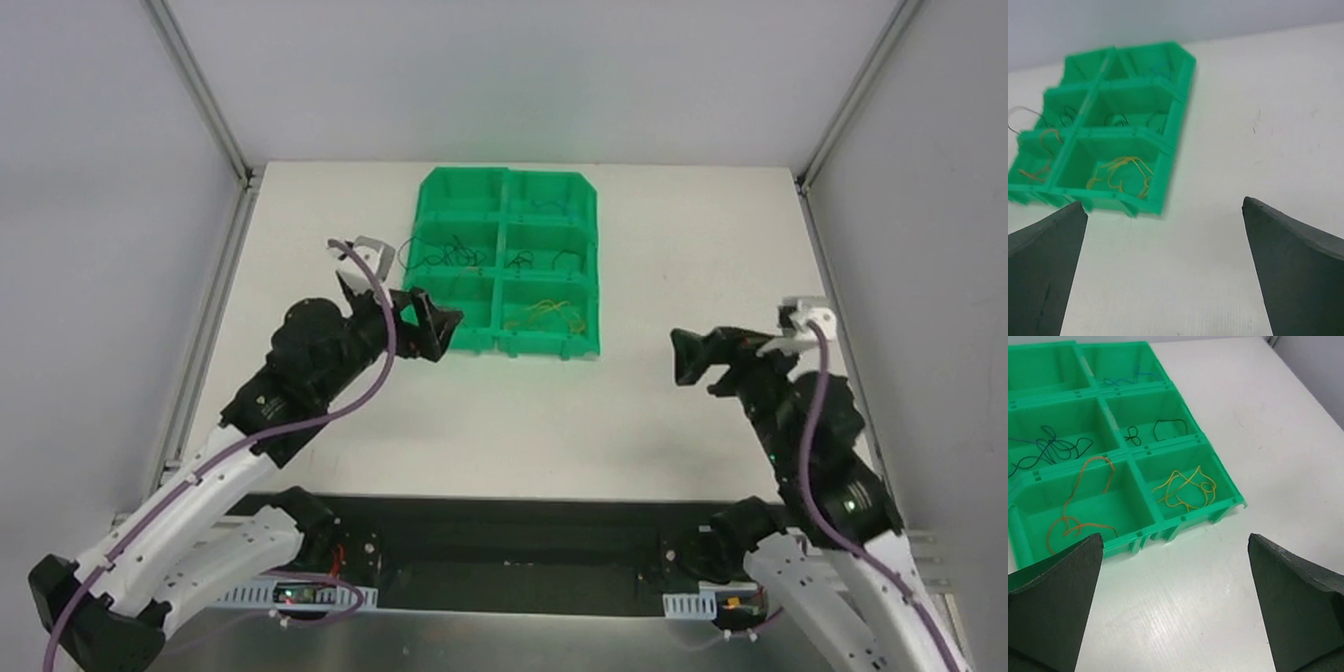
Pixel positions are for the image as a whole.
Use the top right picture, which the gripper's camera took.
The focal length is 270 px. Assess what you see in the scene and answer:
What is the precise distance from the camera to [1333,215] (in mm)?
374

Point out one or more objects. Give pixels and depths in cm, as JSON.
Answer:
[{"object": "tray", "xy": [1172, 133], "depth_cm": 47.3}]

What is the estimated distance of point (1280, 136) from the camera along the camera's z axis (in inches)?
18.32

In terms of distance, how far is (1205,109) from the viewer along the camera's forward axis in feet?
1.781

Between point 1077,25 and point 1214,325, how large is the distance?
716mm

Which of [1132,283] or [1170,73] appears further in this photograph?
[1170,73]

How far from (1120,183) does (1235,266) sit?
0.792 feet

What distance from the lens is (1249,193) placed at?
42.3 centimetres

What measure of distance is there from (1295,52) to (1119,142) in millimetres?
405

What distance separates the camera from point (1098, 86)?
0.538 metres

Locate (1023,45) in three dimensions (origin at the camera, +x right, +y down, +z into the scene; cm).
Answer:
(-43.0, -34.7, 75.5)

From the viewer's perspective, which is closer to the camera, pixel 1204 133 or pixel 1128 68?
pixel 1204 133

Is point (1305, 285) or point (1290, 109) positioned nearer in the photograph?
point (1305, 285)

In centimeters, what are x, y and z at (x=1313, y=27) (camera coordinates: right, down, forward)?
(29.3, -30.1, 59.5)

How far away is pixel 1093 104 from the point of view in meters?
0.524

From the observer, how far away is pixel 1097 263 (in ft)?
1.383

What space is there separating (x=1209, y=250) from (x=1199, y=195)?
3.63 inches

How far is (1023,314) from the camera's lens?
0.269 feet
